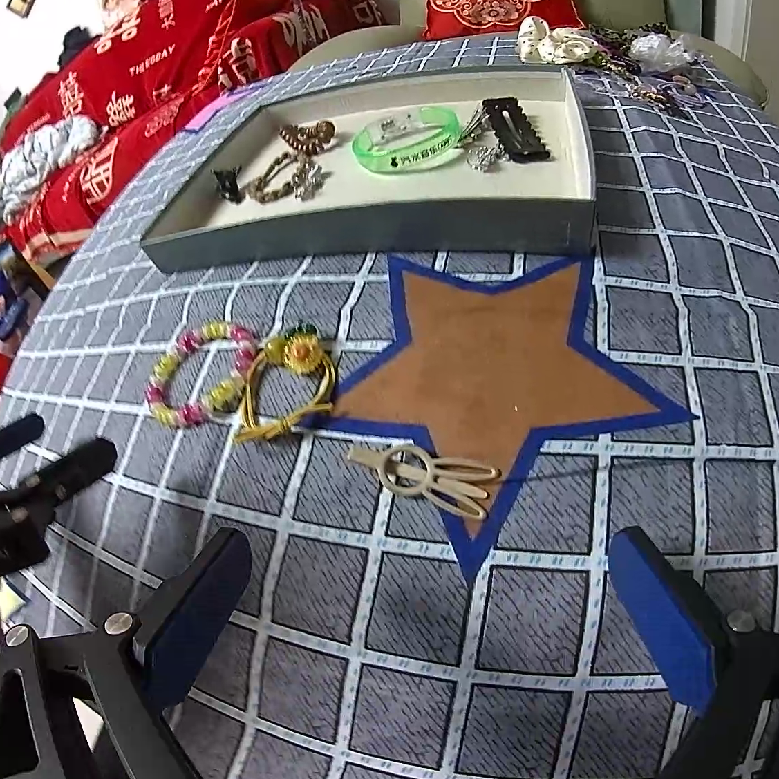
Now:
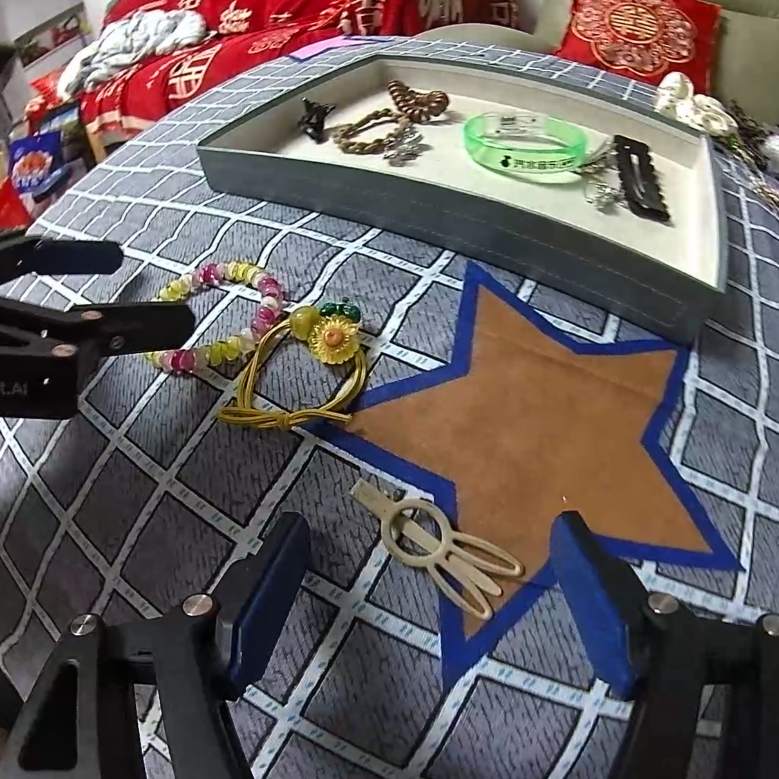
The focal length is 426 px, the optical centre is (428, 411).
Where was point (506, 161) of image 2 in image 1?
[394, 162]
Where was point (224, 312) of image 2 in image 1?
[211, 365]
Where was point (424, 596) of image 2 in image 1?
[428, 516]
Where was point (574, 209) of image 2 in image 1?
[463, 180]
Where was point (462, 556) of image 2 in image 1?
[446, 476]
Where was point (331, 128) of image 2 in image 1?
[244, 187]
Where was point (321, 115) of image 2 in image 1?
[232, 179]
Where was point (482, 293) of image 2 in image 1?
[405, 277]
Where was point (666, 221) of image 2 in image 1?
[548, 158]
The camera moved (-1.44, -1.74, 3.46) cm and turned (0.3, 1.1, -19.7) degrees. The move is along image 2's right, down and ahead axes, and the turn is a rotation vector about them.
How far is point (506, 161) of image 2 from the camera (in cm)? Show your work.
Same point in image 1: (394, 162)
Lens distortion: too large to triangulate
Estimated depth ≈ 20.2 cm
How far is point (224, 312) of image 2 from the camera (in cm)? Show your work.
Same point in image 1: (211, 365)
Lens distortion: too large to triangulate
Estimated depth ≈ 16.9 cm
